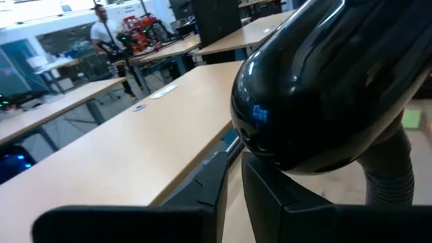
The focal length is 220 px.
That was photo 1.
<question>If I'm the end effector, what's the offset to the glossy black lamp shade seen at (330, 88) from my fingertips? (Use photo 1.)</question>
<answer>0.030 metres to the right, then 0.040 metres up, then 0.019 metres back.</answer>
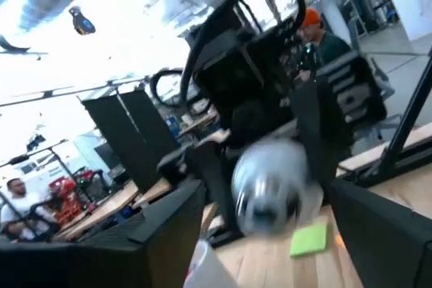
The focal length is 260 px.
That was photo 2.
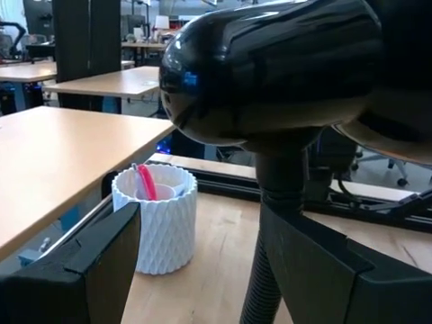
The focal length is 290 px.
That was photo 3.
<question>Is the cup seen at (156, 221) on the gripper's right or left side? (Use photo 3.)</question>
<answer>Left.</answer>
